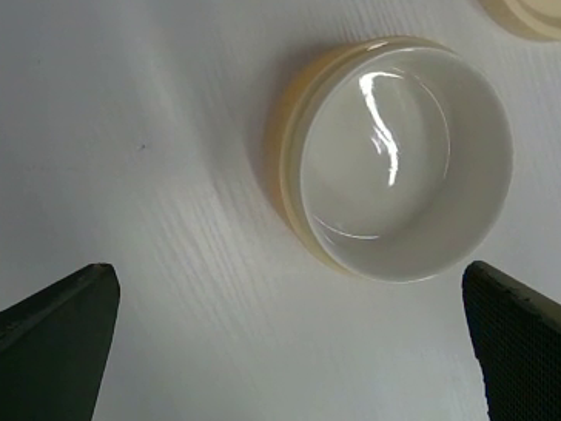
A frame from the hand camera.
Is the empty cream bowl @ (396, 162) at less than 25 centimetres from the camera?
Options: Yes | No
No

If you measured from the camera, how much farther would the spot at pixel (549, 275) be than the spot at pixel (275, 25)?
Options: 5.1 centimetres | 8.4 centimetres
8.4 centimetres

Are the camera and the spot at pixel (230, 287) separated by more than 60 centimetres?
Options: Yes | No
No

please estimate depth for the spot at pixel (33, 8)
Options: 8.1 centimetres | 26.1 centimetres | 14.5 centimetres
26.1 centimetres

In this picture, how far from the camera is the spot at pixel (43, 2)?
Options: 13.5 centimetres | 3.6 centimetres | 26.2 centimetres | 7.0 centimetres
26.2 centimetres

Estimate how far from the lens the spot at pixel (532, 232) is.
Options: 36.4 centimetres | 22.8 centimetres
36.4 centimetres

